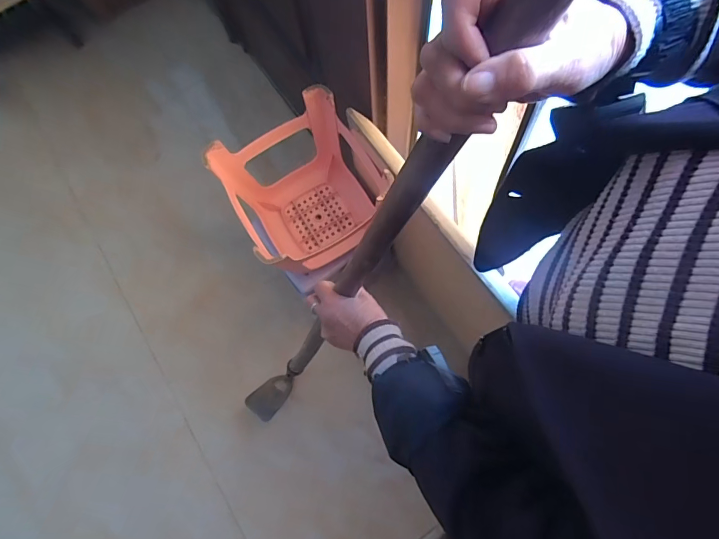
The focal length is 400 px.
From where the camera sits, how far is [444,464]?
1.020ft

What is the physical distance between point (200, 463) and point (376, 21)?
3.644 ft

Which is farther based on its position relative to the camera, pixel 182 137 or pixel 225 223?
pixel 182 137

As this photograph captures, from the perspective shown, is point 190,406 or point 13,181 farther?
point 13,181

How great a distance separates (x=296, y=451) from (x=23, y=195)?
3.775 ft

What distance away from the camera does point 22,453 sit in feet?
3.609

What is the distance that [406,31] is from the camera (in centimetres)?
57.0

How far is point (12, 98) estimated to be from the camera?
1252 mm

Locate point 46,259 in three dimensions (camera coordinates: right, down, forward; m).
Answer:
(-1.004, -0.031, 1.262)

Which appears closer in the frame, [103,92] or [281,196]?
[281,196]

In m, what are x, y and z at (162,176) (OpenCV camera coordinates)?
(-0.704, -0.333, 1.407)

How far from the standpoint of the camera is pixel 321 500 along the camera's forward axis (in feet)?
3.403

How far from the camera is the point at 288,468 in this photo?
1062 millimetres

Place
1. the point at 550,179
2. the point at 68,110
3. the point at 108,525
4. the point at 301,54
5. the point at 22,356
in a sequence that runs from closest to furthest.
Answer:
the point at 550,179
the point at 301,54
the point at 108,525
the point at 22,356
the point at 68,110

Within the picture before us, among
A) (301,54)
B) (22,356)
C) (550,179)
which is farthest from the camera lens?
(22,356)

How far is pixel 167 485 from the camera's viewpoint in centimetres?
106.5

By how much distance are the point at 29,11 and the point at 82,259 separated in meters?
0.781

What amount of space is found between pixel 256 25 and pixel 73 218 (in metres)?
0.819

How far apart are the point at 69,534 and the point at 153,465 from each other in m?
0.270

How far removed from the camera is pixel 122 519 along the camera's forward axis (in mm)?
1056

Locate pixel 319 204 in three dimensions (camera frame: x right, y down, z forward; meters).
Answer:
(-0.095, -0.154, 0.939)

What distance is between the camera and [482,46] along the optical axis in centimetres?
18.3

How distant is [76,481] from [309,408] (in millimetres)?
670
